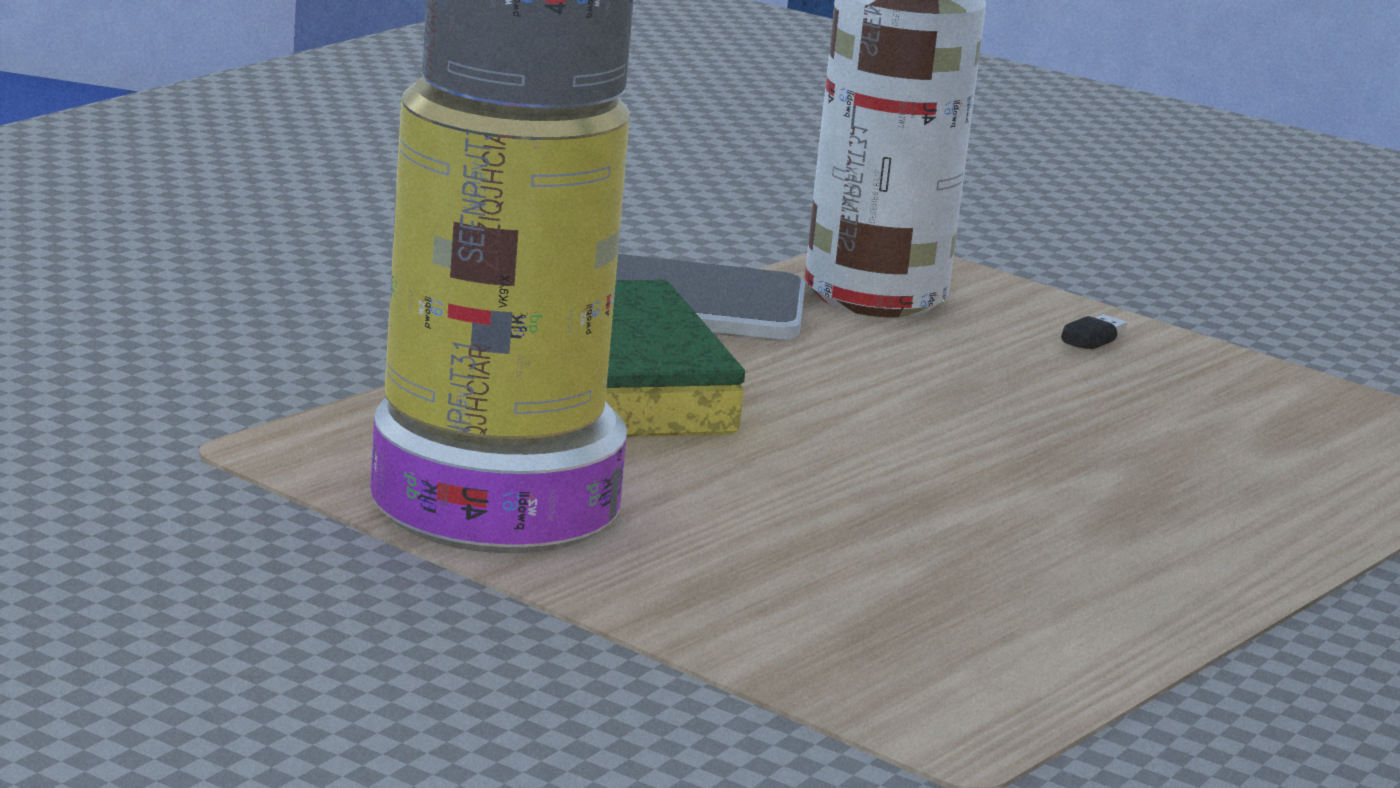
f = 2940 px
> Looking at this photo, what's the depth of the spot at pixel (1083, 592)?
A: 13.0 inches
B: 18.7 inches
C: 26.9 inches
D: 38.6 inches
D: 38.6 inches
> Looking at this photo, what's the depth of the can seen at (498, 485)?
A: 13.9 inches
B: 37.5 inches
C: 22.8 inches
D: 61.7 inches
B: 37.5 inches
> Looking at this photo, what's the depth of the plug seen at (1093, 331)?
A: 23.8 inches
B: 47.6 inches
B: 47.6 inches
